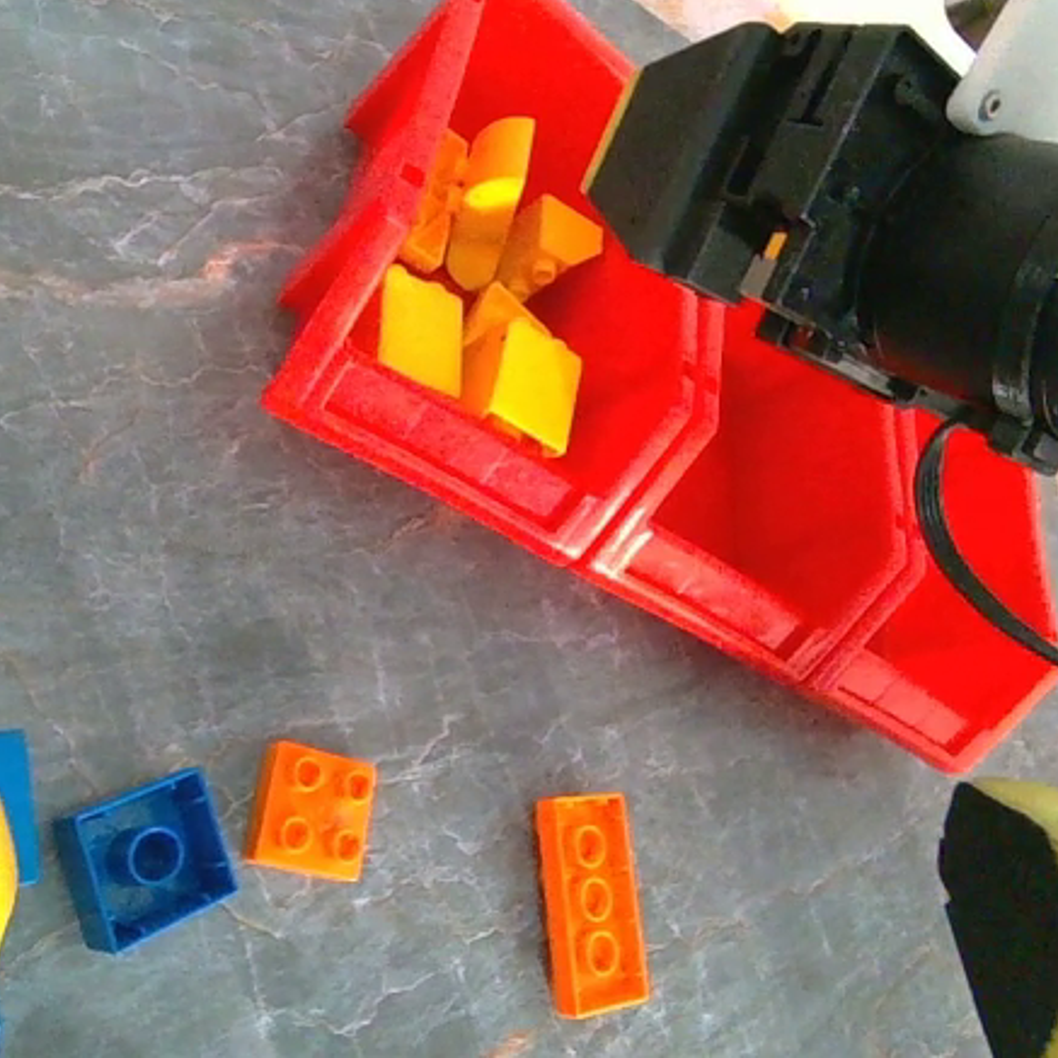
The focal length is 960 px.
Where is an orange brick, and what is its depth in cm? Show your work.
Location: (315, 792)
Opposite edges: (301, 873), (324, 752)
Apparent size = √((324 - 301)² + (873 - 752)²) = 123 px
Actual size ≈ 3.2 cm
Distance = focal length × actual size / apparent size = 960 × 3.2 / 123 = 25.0 cm
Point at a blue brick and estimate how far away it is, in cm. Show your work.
Location: (144, 858)
Opposite edges: (120, 797), (170, 926)
Apparent size = √((170 - 120)² + (926 - 797)²) = 138 px
Actual size ≈ 3.2 cm
Distance = focal length × actual size / apparent size = 960 × 3.2 / 138 = 22.3 cm
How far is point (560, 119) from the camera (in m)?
0.365
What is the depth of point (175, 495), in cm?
27.6
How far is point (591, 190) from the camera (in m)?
0.251
